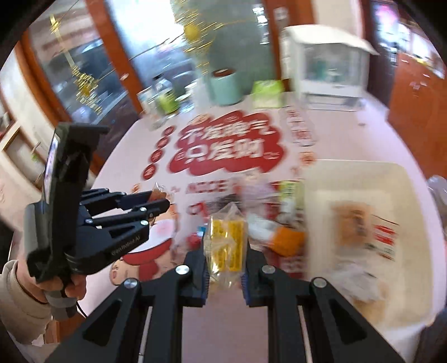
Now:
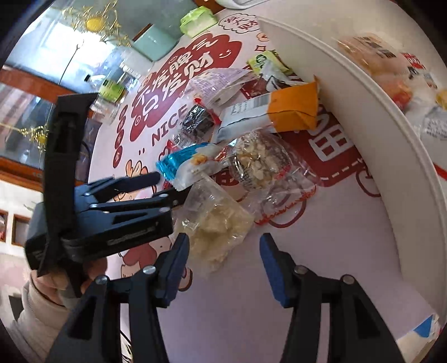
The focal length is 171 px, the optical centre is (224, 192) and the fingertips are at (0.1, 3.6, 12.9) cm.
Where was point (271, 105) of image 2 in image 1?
[273, 234]
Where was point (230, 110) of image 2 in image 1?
[252, 216]
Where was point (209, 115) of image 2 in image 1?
[239, 208]
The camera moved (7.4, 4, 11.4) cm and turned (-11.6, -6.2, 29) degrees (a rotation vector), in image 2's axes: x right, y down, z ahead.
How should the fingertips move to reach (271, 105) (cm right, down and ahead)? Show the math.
In image 1: (273, 234)
Lens distortion: too large to triangulate
Depth by eye ≈ 12.9 cm
Right of the camera ≈ 4.0 cm
Down from the camera ≈ -7.4 cm
Offset = (right, down, depth) − fingertips = (4.0, -7.4, 12.9) − (0.1, 3.6, 12.9) = (3.9, -11.0, 0.0) cm
Would closing now pinch that exact spot? no
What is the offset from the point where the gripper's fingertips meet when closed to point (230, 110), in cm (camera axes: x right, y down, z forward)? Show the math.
In image 1: (252, 216)
Lens distortion: too large to triangulate
Depth by eye ≈ 17.3 cm
Right of the camera ≈ 0.7 cm
Down from the camera ≈ -9.0 cm
Offset = (right, down, depth) − fingertips = (0.7, -9.0, 17.3) − (0.1, 3.6, 12.9) = (0.6, -12.6, 4.4) cm
Would closing now pinch that exact spot? no
